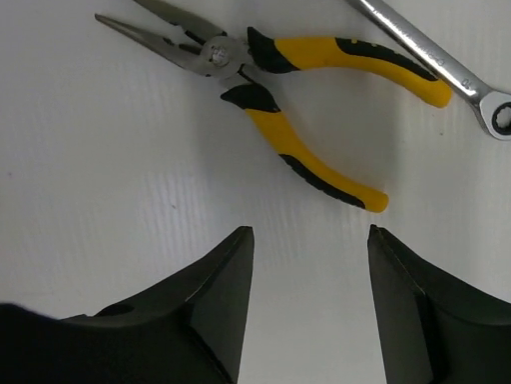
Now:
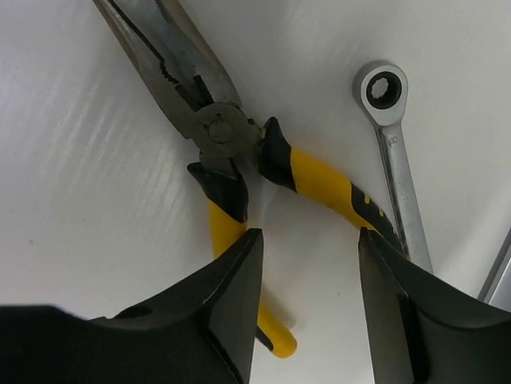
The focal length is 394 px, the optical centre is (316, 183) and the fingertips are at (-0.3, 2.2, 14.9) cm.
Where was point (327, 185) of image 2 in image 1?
[317, 50]
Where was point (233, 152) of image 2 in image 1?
[237, 66]
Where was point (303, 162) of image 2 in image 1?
[288, 44]
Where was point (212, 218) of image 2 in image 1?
[255, 121]
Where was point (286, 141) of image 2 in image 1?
[267, 37]
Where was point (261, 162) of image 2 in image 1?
[260, 62]
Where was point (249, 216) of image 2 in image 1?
[279, 105]
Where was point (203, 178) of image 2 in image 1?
[233, 98]
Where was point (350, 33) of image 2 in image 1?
out of view
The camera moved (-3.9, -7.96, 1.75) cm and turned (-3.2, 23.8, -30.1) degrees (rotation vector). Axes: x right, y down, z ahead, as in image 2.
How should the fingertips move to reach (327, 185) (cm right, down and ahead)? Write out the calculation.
Match in image 1: (317, 50)
Lens distortion: small
Without the rotation = (317, 50) rotated by (3.2, -23.8, 30.1) degrees = (231, -6)
Parallax in y = -6 - 185 = -191 px
Pixels from centre = -6 - 183 = -189 px
Depth = (focal length · move down - pixels from centre · move ahead) / parallax = (394 · (-7.96) - (-189) · 1.75) / (-191) = (-3136.24 - (-330.75)) / (-191) = -2805.49 / (-191) = 14.7 cm
Right of the camera = (x - centre x) · depth / focal length = (327 - 316) · 14.7 / 394 = 0.4 cm
Down from the camera = (y - centre y) · depth / focal length = (185 - 183) · 14.7 / 394 = 0.1 cm
Offset = (right, down, depth) - fingertips = (0.4, 0.1, 14.7) - (-0.3, 2.2, 14.9) = (0.7, -2.1, -0.2) cm
If I closed now, would that point be between the fingertips? maybe
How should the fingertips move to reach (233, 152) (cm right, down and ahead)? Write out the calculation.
Match in image 1: (237, 66)
Lens distortion: small
Without the rotation = (237, 66) rotated by (3.2, -23.8, 30.1) degrees = (140, -53)
Parallax in y = -53 - 152 = -205 px
Pixels from centre = -53 - 183 = -236 px
Depth = (focal length · move down - pixels from centre · move ahead) / parallax = (394 · (-7.96) - (-236) · 1.75) / (-205) = (-3136.24 - (-413)) / (-205) = -2723.24 / (-205) = 13.3 cm
Right of the camera = (x - centre x) · depth / focal length = (233 - 316) · 13.3 / 394 = -2.8 cm
Down from the camera = (y - centre y) · depth / focal length = (152 - 183) · 13.3 / 394 = -1.0 cm
Offset = (right, down, depth) - fingertips = (-2.8, -1.0, 13.3) - (-0.3, 2.2, 14.9) = (-2.5, -3.2, -1.6) cm
If I closed now, would that point be between the fingertips? no
